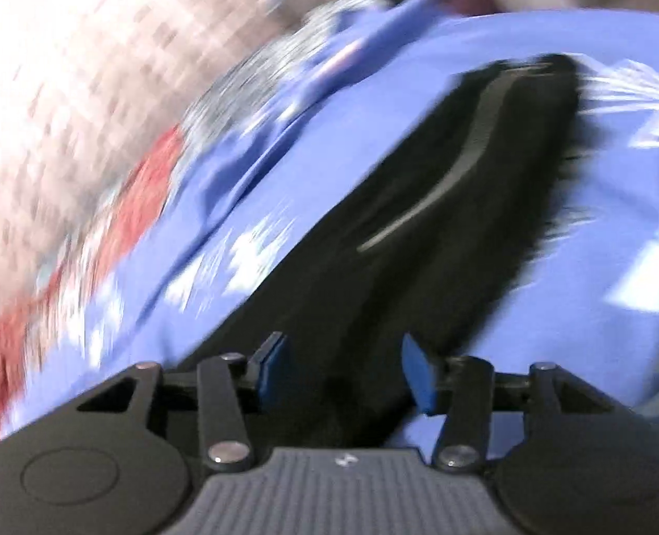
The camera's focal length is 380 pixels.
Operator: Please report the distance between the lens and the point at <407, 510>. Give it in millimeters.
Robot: I'd say 45 mm.
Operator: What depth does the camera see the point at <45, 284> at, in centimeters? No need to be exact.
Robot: It's 117 cm away.
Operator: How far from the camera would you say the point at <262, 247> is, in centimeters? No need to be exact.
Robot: The depth is 40 cm.
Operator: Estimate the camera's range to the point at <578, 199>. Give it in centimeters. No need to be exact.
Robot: 17 cm.
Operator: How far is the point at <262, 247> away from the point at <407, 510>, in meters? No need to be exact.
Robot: That's roughly 0.37 m.
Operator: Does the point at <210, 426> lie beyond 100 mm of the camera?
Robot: no
